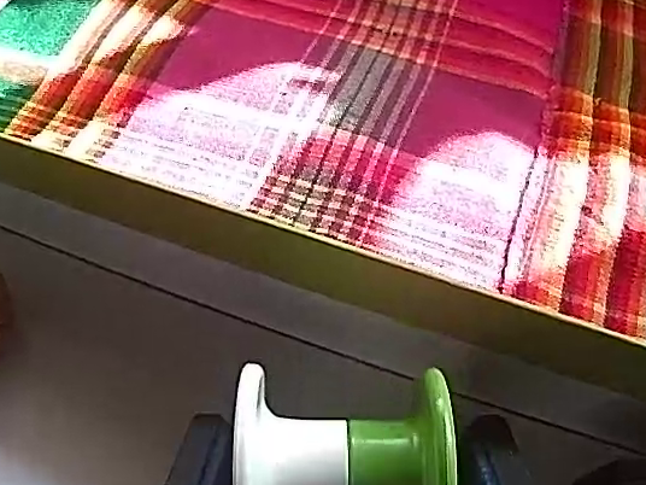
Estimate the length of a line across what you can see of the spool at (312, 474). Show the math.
Actual size ≈ 3.1 cm
Edges: (233, 474), (456, 474)
Size in the image = 456 − 233 = 223 px
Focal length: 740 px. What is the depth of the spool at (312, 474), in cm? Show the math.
Distance = focal length × actual size ÷ size in the image = 740 × 3.1 ÷ 223 = 10.3 cm
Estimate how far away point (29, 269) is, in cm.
14.6
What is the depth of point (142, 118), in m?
0.17
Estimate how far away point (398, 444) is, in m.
0.10
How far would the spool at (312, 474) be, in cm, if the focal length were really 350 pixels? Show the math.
Distance = focal length × actual size ÷ size in the image = 350 × 3.1 ÷ 223 = 4.9 cm
